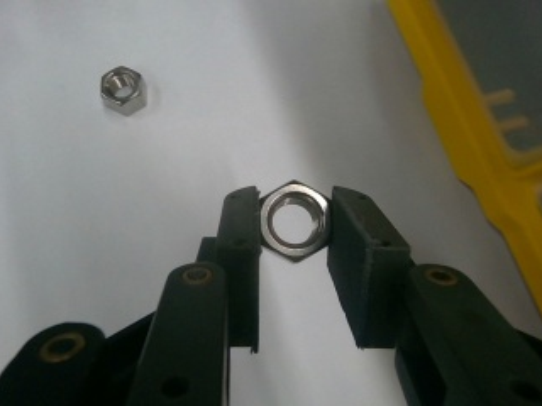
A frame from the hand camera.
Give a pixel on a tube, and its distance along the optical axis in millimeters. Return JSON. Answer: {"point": null, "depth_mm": null}
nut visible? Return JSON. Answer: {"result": true}
